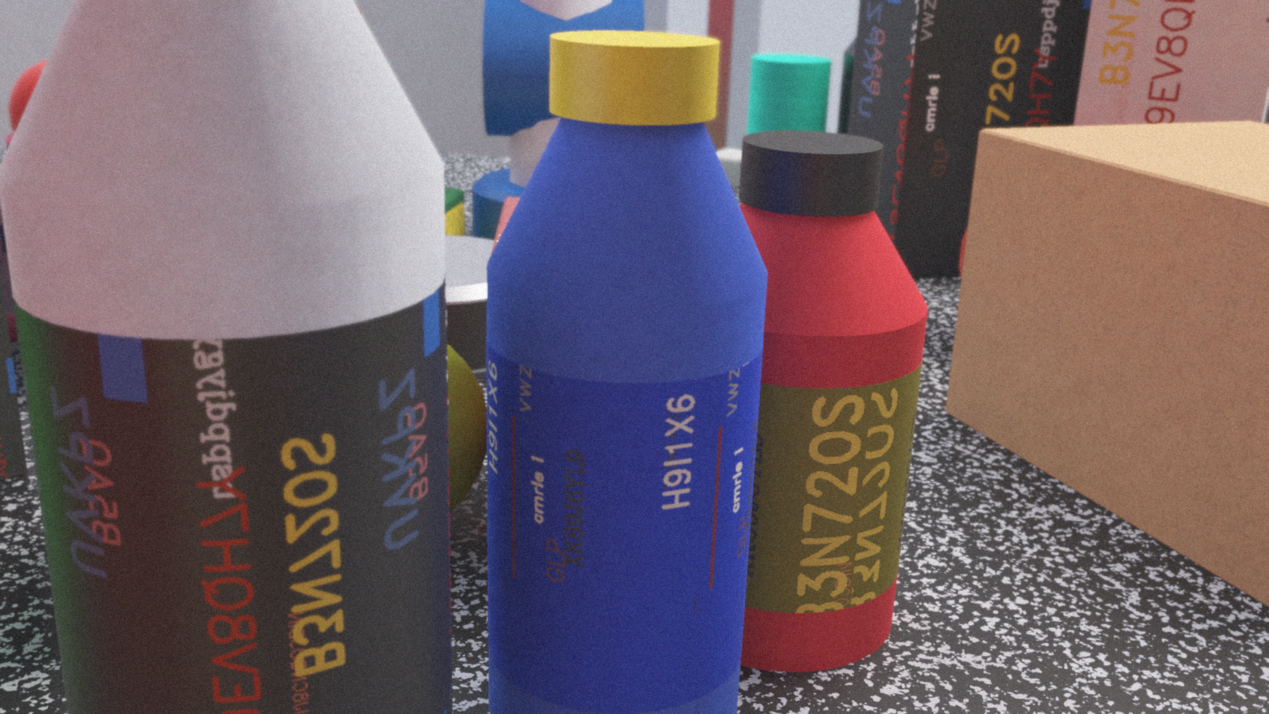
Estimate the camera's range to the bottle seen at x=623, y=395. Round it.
around 22 cm
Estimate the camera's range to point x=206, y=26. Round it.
around 16 cm
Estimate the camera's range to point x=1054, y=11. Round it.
around 58 cm
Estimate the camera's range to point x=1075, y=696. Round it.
around 27 cm
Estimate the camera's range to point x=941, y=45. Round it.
around 56 cm
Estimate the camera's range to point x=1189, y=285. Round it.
around 33 cm
